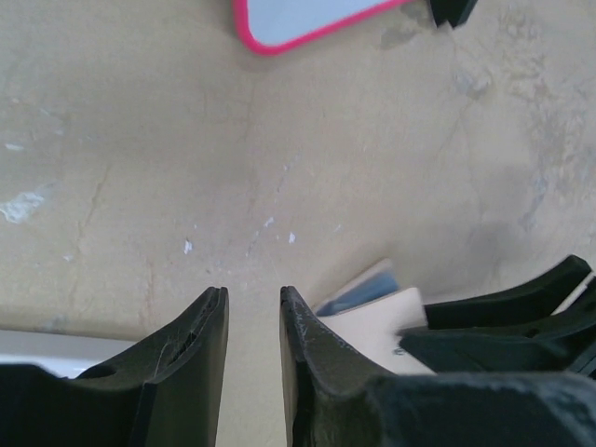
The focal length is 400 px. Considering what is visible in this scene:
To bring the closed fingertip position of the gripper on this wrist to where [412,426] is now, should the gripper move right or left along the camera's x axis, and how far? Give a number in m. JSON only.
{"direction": "right", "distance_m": 0.025}

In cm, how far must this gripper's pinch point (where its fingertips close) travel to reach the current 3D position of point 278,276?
12.6

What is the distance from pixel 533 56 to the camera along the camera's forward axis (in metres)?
0.35

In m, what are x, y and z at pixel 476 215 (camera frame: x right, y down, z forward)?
(0.158, -0.007, 0.365)

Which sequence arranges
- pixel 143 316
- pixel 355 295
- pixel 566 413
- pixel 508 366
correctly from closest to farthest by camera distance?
pixel 566 413 → pixel 143 316 → pixel 508 366 → pixel 355 295

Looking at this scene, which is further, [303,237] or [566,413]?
[303,237]

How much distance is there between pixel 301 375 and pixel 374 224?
0.24 meters

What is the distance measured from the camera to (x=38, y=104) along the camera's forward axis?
180mm

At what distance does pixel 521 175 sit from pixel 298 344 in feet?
1.21

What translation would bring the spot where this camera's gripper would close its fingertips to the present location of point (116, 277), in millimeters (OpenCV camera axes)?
(-85, 3, 70)

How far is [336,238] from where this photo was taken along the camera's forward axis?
0.29 metres

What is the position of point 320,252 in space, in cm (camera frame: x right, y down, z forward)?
(1.6, 2.1, 28.6)

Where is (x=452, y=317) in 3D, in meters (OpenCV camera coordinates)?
(0.114, 0.069, 0.302)

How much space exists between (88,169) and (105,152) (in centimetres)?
1.2

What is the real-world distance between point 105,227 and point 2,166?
0.06m

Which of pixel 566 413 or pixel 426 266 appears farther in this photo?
pixel 426 266

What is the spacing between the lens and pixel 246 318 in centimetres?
26.8

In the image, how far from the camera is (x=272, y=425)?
30.5cm

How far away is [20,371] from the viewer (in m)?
0.03

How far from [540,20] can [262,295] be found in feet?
1.06

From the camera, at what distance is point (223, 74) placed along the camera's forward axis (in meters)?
0.22

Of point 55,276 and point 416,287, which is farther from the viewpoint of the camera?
point 416,287

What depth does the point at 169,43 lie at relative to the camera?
0.664ft

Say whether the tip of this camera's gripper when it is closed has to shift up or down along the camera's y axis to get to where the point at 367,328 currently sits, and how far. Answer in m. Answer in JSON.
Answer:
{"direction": "down", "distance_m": 0.054}

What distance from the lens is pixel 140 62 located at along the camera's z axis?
0.20 meters

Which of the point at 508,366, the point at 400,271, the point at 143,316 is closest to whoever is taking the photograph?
the point at 143,316

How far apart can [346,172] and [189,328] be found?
20.3 cm
